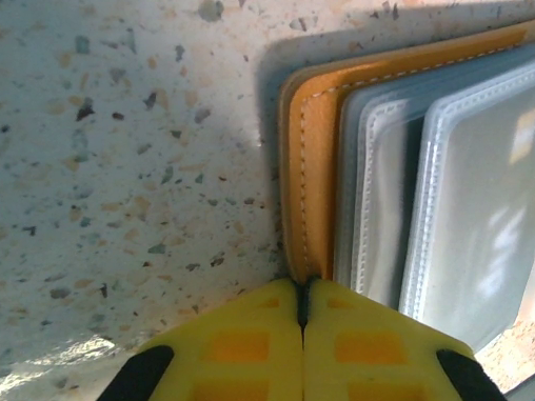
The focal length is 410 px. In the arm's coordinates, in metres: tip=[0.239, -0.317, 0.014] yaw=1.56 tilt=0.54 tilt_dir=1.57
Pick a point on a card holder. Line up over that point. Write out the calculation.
Card holder: pixel (495, 135)
Where the gripper would land: (296, 293)
Error right in the image ≈ 0.033 m
Error up in the image ≈ 0.041 m
Image right, in the arm's axes = (cos(yaw), sin(yaw)) = (cos(1.56), sin(1.56)) = (0.011, 1.000)
Image up, in the arm's axes = (-sin(yaw), cos(yaw)) = (-1.000, 0.011)
Move = error right × image right + error up × image up = 0.033 × (0.011, 1.000) + 0.041 × (-1.000, 0.011) = (-0.041, 0.033) m
Goal = tip + move = (0.239, -0.317) + (-0.041, 0.033) = (0.198, -0.284) m
Length of the move = √((-0.041)² + 0.033²) = 0.053 m
Lined up already (within 0.02 m)? 0.053 ≥ 0.02, so no
